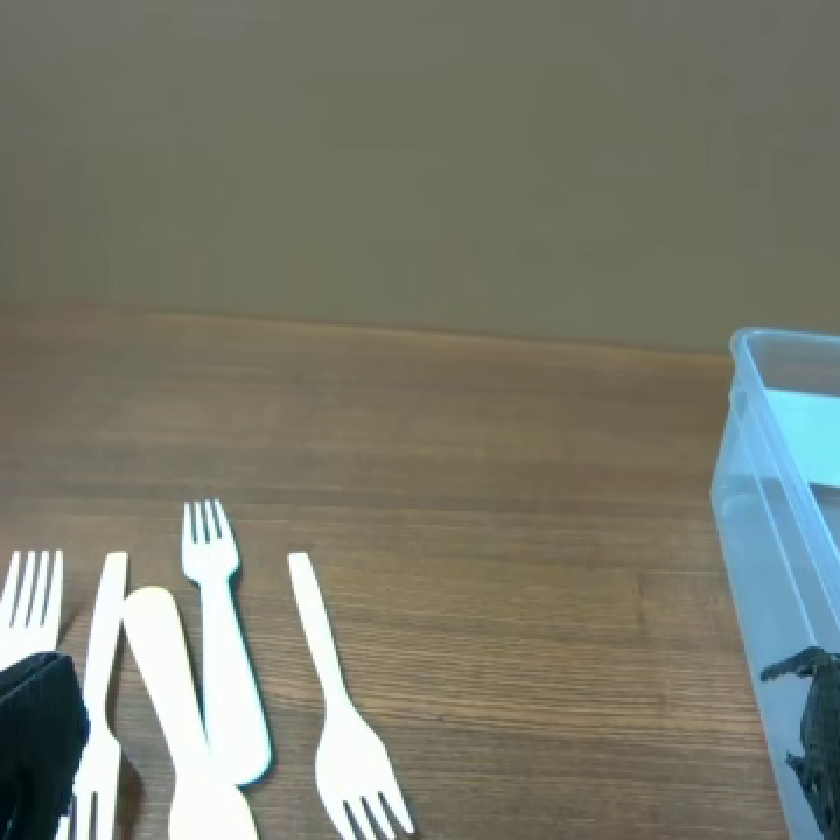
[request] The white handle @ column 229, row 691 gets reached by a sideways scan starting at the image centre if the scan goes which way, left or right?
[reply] left
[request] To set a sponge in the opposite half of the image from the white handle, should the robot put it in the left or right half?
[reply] right
